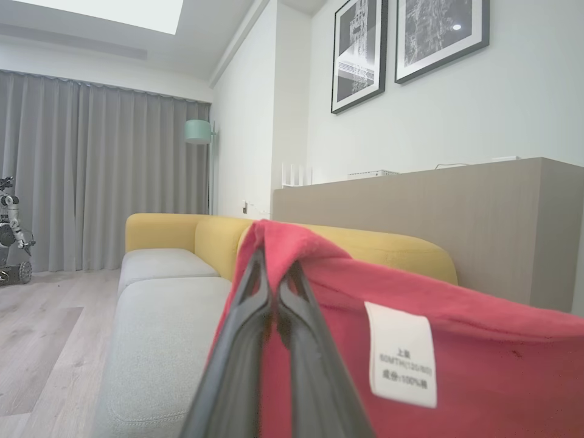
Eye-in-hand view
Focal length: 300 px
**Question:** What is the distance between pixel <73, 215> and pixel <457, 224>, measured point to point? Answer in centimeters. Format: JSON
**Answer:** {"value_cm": 366}

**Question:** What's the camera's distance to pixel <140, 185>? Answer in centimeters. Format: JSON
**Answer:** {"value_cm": 347}

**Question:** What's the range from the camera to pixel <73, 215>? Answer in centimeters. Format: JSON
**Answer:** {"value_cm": 311}

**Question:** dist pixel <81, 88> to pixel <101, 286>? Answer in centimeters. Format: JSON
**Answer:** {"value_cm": 226}

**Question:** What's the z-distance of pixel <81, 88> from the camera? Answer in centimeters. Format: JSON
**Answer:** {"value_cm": 317}

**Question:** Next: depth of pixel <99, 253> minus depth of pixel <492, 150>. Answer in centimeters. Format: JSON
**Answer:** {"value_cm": 218}

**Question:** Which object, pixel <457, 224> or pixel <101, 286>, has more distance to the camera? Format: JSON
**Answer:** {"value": "pixel <101, 286>"}

